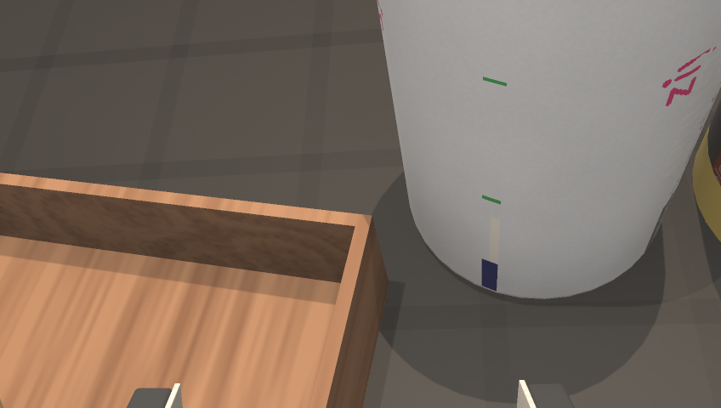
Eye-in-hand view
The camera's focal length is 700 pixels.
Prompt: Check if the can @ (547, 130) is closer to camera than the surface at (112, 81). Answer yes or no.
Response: yes

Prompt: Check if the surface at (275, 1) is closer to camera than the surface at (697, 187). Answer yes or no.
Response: no

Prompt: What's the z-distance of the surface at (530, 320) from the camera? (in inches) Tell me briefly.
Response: The depth at the surface at (530, 320) is 6.7 inches.

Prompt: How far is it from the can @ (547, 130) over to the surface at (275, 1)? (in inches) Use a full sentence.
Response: distance from the can @ (547, 130) to the surface at (275, 1) is roughly 6.2 inches

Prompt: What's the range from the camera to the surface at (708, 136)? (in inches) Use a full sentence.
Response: The distance from the camera to the surface at (708, 136) is 6.8 inches.

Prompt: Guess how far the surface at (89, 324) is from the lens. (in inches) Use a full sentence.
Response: Looking through the camera, the surface at (89, 324) is about 7.3 inches away.

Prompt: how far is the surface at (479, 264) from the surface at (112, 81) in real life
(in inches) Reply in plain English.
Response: Straight-line distance, the surface at (112, 81) to the surface at (479, 264): 5.7 inches.

